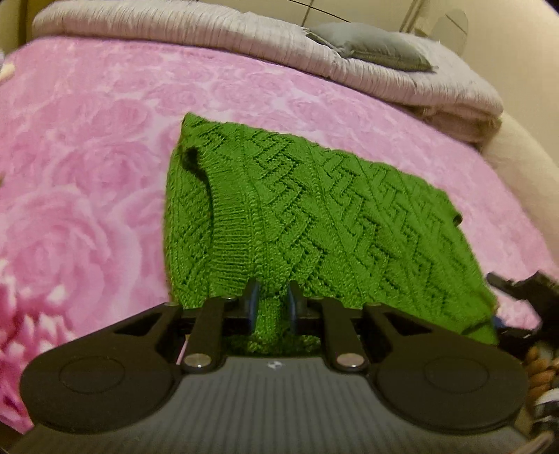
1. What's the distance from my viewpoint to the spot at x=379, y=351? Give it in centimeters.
About 7.1 cm.
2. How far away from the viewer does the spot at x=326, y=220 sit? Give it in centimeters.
About 22.7 cm.
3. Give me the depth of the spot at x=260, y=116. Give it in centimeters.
About 41.4 cm.
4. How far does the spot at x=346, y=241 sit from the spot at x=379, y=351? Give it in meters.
About 0.149 m.
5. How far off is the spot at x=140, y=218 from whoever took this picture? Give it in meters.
About 0.199 m.
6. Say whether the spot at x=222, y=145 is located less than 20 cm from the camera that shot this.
No.
